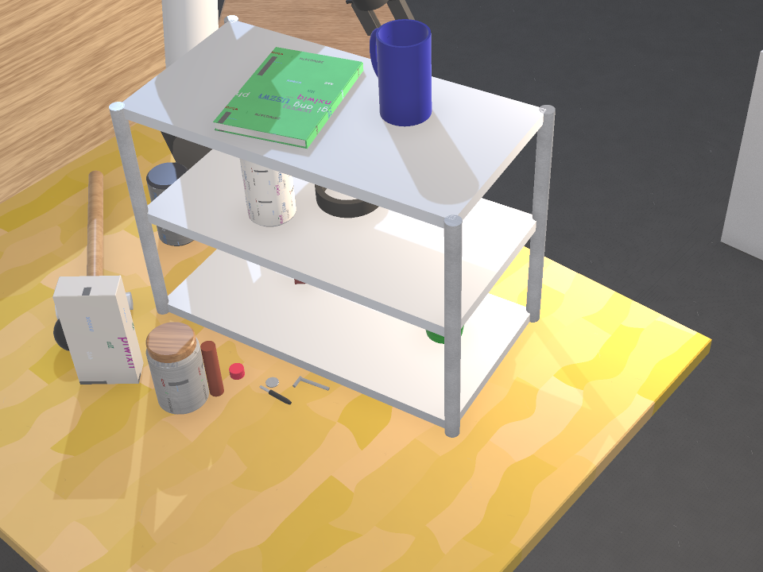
The distance from the jar at column 176, row 368 to the spot at column 331, row 322 is 0.9 feet.
The book at column 289, row 97 lies at roughly 4.8 feet from the camera.
From the lens, the cylinder at column 212, row 368 is about 5.1 feet away.
The depth at the jar at column 176, row 368 is 4.9 feet.
Relative to the camera, the cap at column 237, row 371 sits at a depth of 5.3 feet.
Ranking the spot at column 441, row 74 and the spot at column 223, row 261 by depth, the farther comes out as the spot at column 441, row 74.
Looking through the camera, the spot at column 331, row 322 is about 5.5 feet away.
Going straight from the cap at column 237, row 371 to the spot at column 383, row 368 covers 0.7 feet.
